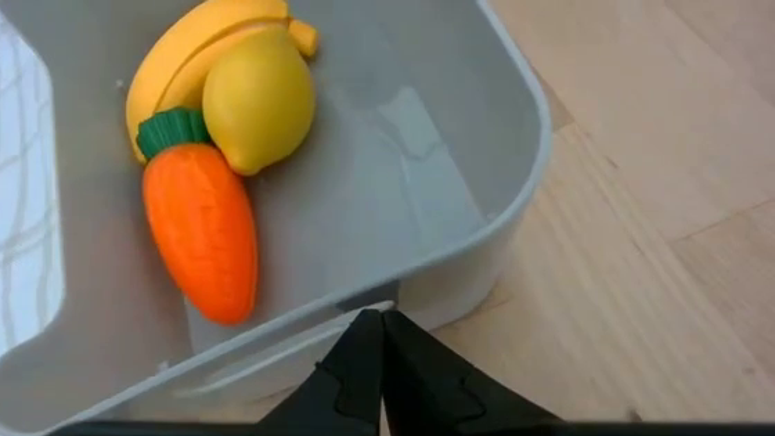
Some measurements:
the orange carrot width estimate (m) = 0.035
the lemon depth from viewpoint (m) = 0.158
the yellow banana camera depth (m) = 0.176
